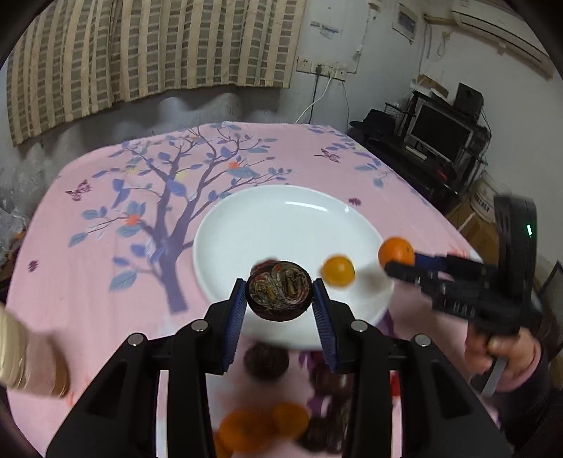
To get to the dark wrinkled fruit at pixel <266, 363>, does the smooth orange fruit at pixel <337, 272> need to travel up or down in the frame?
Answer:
down
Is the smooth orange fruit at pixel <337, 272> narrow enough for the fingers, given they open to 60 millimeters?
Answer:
yes
